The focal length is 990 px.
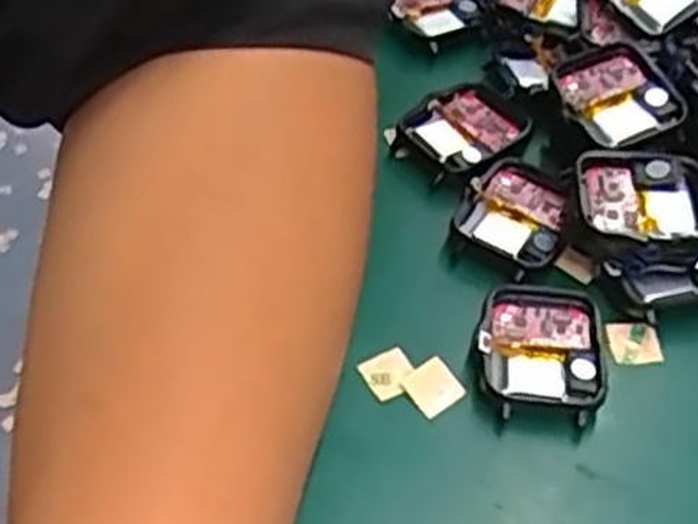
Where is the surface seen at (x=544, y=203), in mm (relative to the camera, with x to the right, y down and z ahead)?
(68, -20, 345)

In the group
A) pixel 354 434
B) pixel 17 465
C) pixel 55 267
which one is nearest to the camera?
pixel 17 465

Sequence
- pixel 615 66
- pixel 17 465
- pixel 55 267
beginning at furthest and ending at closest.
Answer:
pixel 615 66 > pixel 55 267 > pixel 17 465

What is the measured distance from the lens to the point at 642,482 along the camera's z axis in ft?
0.949

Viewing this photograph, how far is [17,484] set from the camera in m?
0.239

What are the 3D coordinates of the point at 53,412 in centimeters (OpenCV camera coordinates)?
(-7.2, 3.6, 24.0)

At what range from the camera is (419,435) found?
0.297m

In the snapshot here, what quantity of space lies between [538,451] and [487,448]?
0.015m

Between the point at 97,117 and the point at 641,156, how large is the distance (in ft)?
0.577

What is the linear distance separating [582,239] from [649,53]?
3.53 inches

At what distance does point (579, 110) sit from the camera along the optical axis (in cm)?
35.1

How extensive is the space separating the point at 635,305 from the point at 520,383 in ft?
0.162

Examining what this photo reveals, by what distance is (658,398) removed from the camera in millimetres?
311

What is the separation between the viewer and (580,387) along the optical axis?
0.972ft

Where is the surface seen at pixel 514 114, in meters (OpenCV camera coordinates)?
(0.062, -0.055, 0.372)

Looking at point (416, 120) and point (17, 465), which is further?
point (416, 120)

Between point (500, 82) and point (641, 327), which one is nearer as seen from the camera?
point (641, 327)

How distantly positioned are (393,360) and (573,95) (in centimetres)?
12.0

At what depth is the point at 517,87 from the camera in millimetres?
377

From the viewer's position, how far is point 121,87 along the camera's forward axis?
0.919 feet

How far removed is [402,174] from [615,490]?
0.452ft

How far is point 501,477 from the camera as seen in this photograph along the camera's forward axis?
11.27 inches

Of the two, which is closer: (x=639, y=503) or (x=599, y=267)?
(x=639, y=503)
